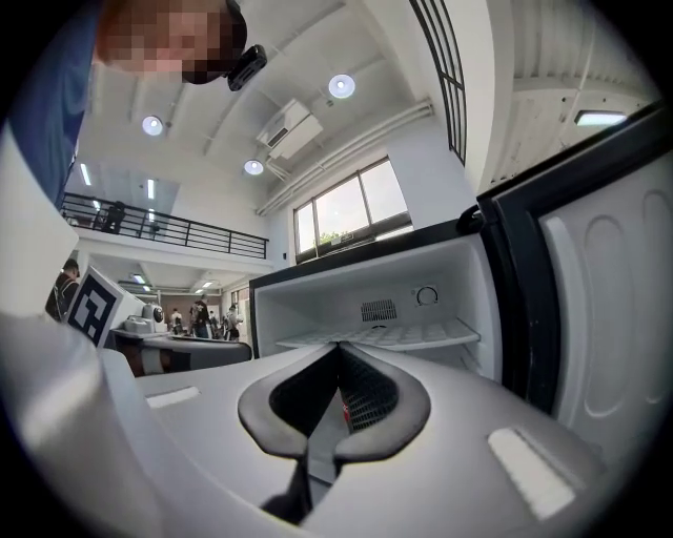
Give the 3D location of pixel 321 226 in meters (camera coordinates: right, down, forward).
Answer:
(-0.485, -1.124, 4.438)

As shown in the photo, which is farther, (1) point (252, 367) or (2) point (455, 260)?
(2) point (455, 260)

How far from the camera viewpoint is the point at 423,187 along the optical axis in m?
2.646

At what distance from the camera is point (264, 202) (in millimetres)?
5169

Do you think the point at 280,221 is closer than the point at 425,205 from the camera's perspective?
No

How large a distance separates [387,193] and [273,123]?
3.232m

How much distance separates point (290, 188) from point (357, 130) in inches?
95.69

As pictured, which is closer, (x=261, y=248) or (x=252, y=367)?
(x=252, y=367)

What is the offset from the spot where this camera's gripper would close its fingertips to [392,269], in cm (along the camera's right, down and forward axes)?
(8.6, -4.8, 11.8)

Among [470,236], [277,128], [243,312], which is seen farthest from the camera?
[243,312]

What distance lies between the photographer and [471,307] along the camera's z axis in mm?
168

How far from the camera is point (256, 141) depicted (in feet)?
11.081

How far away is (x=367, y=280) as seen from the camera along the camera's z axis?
29.7 cm

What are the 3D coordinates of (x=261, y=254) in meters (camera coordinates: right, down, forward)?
(-2.547, -0.364, 4.956)

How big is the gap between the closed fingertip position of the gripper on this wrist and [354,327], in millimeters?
323

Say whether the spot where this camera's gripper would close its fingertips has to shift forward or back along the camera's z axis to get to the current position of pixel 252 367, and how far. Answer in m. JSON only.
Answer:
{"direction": "back", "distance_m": 0.046}

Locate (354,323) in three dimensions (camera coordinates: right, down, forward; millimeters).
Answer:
(44, 152, 407)

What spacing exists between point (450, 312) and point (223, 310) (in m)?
6.536

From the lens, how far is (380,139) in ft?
10.316

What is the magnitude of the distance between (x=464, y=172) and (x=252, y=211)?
18.891ft

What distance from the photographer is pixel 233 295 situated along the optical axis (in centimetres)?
494.9

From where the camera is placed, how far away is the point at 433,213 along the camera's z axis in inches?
99.05

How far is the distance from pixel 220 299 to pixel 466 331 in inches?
263.72

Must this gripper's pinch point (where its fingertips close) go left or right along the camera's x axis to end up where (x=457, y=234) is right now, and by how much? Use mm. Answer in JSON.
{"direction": "right", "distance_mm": 138}

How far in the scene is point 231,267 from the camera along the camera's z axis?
13.423 ft

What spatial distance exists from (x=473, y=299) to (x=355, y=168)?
4.507 meters

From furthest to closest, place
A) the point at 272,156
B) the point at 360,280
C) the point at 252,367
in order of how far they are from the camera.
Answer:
the point at 272,156 > the point at 360,280 > the point at 252,367
